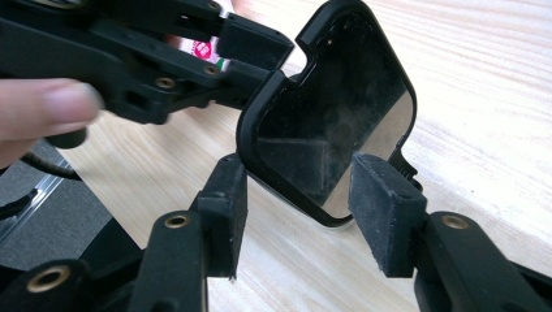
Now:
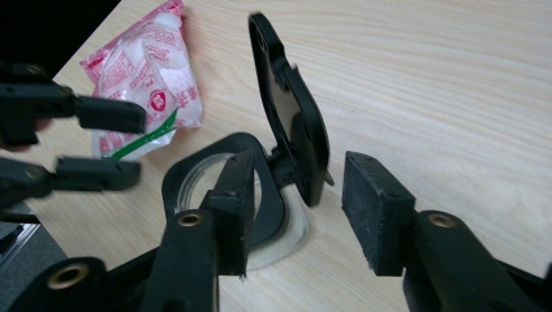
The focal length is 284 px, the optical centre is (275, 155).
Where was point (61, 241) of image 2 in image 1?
[97, 189]
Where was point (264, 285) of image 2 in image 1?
[314, 238]
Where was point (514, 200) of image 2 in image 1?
out of view
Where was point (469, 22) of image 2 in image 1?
out of view
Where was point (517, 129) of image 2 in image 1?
out of view
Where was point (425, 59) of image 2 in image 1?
[493, 15]
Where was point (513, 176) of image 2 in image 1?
out of view
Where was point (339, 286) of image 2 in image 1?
hidden
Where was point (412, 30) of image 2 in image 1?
out of view
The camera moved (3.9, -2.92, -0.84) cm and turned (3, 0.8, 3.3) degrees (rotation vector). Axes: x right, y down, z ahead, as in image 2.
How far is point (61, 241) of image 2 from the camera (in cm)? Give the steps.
Match in image 1: (97, 189)
Lens distortion: small
With the camera's turn undone = (97, 189) rotated by (-3, -0.8, -3.3) degrees = (93, 215)
Shift in x = 93 - 61 = 32 px
Pixels from centre = 93 - 275 = -182 px
Depth = (focal length * move right - pixels from centre * move ahead) / shift = (284 * 3.9 - (-182) * (-0.84)) / 32 = (1107.6 - 152.88) / 32 = 954.72 / 32 = 29.8 cm
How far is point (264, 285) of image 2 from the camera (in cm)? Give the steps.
Match in image 1: (314, 238)
Lens distortion: small
With the camera's turn undone = (314, 238) rotated by (-3, -0.8, -3.3) degrees = (316, 252)
Shift in x = 316 - 264 = 52 px
Pixels from centre = 316 - 275 = 41 px
Depth = (focal length * move right - pixels from centre * move ahead) / shift = (284 * 3.9 - 41 * (-0.84)) / 52 = (1107.6 - (-34.44)) / 52 = 1142.04 / 52 = 22.0 cm
